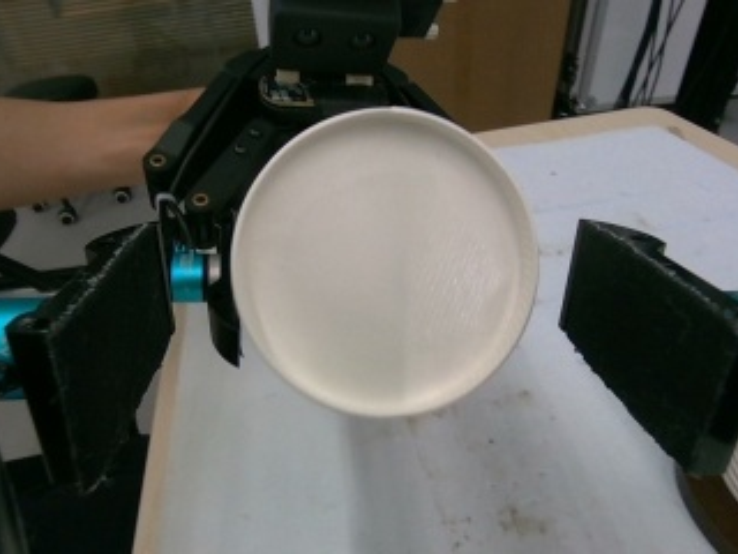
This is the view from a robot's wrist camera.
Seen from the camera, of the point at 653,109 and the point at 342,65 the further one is the point at 653,109.
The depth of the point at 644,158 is 52 centimetres.
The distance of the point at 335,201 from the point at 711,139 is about 61 centimetres.
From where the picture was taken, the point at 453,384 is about 10 centimetres away.
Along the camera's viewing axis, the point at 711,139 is 57 centimetres out.
